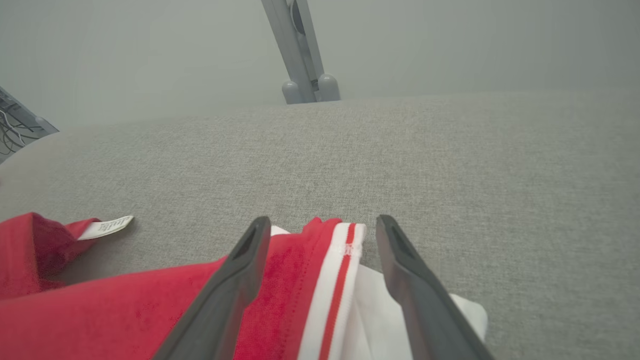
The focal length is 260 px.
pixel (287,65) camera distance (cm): 53.8
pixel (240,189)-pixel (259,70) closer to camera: pixel (240,189)
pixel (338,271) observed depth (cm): 10.7
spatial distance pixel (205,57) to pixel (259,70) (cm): 11.5
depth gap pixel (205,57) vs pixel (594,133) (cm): 39.0
